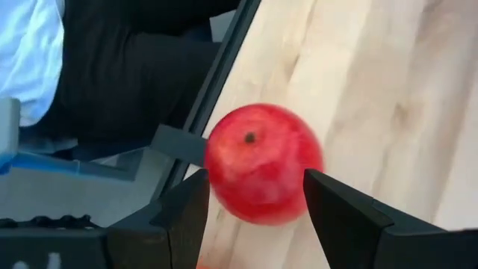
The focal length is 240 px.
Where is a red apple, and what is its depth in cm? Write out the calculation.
Pixel: (261, 164)
Edges: (239, 217), (284, 109)
Size in the image = sqrt((284 - 239)^2 + (217 - 109)^2) = 117 px
Real size: about 7.1 cm
Depth = focal length * real size / size in the image = 240 * 7.1 / 117 = 14.6 cm
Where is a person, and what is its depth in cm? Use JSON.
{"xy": [30, 51], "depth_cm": 39.9}
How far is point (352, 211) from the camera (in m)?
0.070
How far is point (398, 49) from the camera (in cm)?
21.6
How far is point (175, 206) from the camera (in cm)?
6.9
